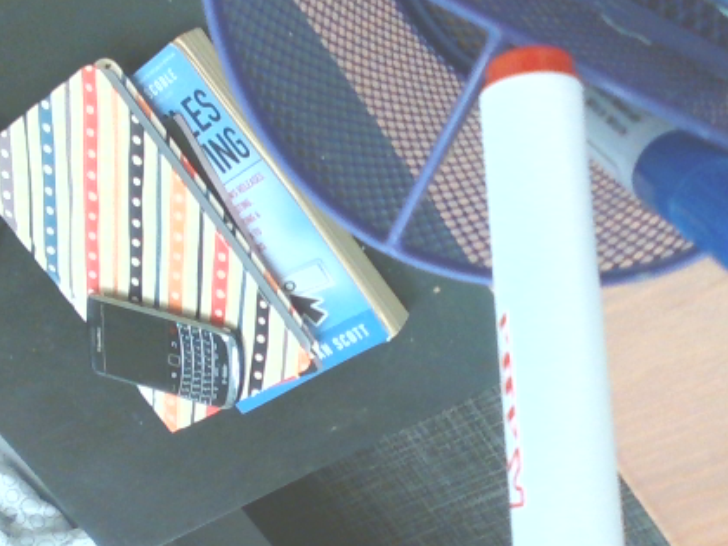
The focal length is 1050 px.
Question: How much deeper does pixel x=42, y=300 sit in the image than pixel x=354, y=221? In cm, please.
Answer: by 57.0 cm

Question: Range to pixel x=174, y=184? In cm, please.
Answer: Roughly 60.7 cm from the viewpoint.

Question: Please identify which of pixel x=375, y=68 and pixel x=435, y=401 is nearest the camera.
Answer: The nearer one is pixel x=375, y=68.

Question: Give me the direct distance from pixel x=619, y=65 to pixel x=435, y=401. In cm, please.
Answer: Roughly 52.8 cm.

